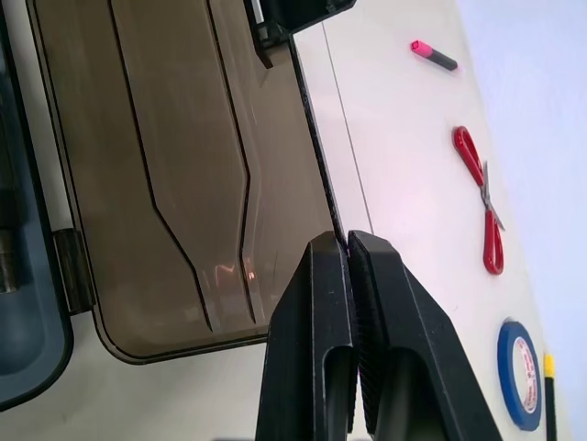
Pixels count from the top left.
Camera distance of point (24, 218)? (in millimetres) 120 millimetres
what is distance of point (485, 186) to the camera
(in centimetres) 46.4 centimetres
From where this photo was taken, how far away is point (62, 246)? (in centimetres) 12.7 centimetres
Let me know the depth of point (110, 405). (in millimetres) 131 millimetres
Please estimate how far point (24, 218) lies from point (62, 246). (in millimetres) 15 millimetres
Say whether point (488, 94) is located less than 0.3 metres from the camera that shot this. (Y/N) N
